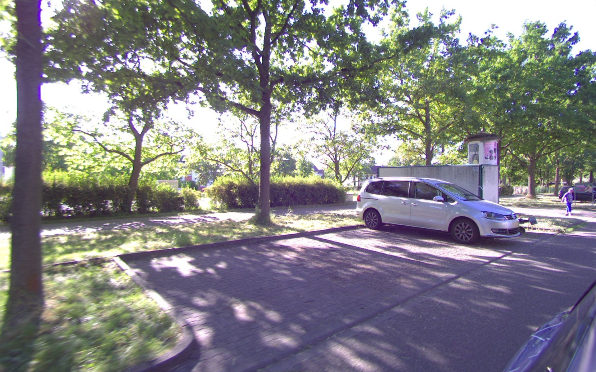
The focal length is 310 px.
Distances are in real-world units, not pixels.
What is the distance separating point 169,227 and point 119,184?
269 inches

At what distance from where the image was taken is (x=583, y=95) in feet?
92.3

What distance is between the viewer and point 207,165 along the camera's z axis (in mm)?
54153

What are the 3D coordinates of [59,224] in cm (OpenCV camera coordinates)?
(-869, 151, 1142)

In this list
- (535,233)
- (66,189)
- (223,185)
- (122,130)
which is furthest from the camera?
(223,185)

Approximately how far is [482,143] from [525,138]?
603 inches

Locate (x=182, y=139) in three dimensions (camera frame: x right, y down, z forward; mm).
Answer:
(-5801, -2153, 15997)

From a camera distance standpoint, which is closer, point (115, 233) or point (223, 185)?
point (115, 233)

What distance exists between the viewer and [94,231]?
30.9 feet

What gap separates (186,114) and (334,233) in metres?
8.33

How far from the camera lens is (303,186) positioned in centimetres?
2148

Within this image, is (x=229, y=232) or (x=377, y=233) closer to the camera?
(x=229, y=232)

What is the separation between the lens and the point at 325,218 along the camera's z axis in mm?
11725

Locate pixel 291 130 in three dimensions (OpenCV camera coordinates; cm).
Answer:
(-19, -389, 2370)

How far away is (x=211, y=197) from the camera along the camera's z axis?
1904 centimetres

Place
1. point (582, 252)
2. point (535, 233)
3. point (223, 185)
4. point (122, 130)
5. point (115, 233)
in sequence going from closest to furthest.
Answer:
point (582, 252) → point (115, 233) → point (535, 233) → point (122, 130) → point (223, 185)

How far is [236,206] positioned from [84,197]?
807cm

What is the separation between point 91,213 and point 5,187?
313 cm

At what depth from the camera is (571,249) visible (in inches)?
286

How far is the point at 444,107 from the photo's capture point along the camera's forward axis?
20.8 metres

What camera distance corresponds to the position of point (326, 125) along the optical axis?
2515 cm

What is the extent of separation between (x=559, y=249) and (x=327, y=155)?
20.0 metres

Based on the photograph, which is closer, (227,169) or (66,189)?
(66,189)
